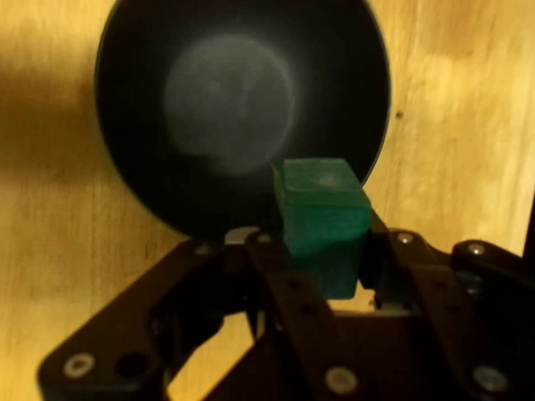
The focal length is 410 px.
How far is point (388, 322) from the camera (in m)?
0.096
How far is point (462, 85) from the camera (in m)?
0.338
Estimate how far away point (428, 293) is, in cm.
9.4
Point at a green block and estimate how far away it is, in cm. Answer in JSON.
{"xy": [325, 234], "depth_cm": 14.2}
